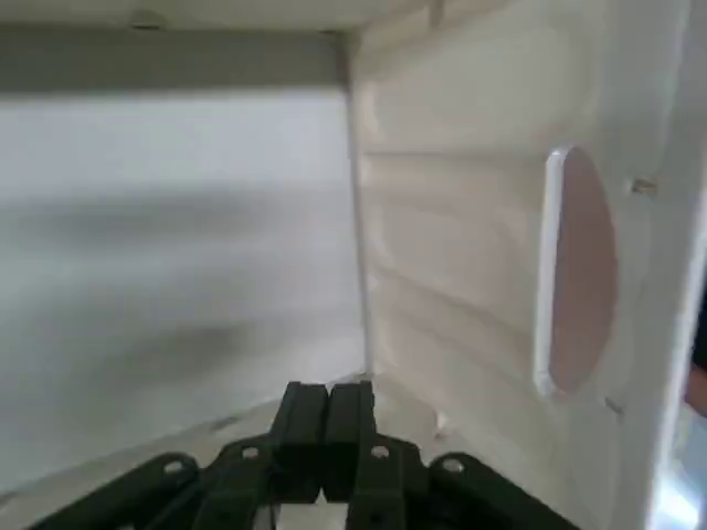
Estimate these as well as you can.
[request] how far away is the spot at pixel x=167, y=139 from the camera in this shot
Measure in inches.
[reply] 9.2 inches
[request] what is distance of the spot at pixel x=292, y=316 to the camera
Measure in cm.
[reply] 29.2 centimeters
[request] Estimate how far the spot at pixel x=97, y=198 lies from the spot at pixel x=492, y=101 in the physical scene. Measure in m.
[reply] 0.205 meters
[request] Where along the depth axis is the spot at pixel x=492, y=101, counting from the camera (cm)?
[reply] 19.3 centimeters
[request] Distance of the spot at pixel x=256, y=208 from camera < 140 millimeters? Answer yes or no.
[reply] No
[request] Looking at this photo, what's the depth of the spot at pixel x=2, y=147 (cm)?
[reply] 20.3 centimeters
